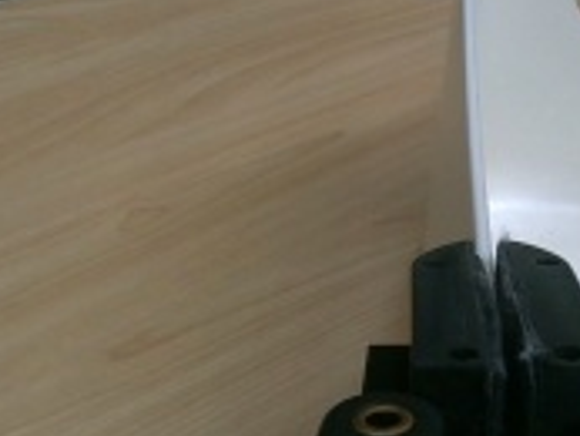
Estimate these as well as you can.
The distance between the lens and the spot at pixel <159, 420> is 0.245 metres.
The distance between the lens and the spot at pixel <400, 38> is 0.409 metres.
The distance between the lens and the spot at pixel <145, 72> is 0.387 metres.
The distance between the lens and the spot at pixel <544, 135> is 0.282 metres.
The distance between the lens and the spot at pixel <98, 142> is 0.348 metres.
The distance between the lens and the spot at pixel <367, 25> is 0.420 metres.
The photo places the spot at pixel <25, 65> at a depth of 0.389 metres.
